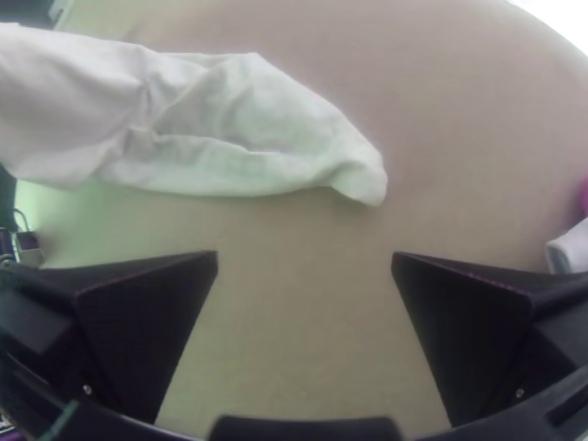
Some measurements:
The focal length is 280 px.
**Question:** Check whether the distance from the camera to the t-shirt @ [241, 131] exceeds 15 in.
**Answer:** no

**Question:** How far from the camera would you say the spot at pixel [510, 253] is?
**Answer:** 6.4 in

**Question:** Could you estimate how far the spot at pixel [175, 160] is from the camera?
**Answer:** 9.4 in

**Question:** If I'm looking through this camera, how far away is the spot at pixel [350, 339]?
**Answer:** 8.3 in

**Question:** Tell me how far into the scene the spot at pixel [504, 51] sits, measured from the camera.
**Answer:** 5.6 in

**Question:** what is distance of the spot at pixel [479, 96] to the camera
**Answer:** 6.2 in

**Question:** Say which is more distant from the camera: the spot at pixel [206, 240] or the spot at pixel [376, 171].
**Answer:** the spot at pixel [206, 240]

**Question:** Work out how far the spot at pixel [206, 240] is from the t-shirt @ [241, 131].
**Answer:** 4.1 in

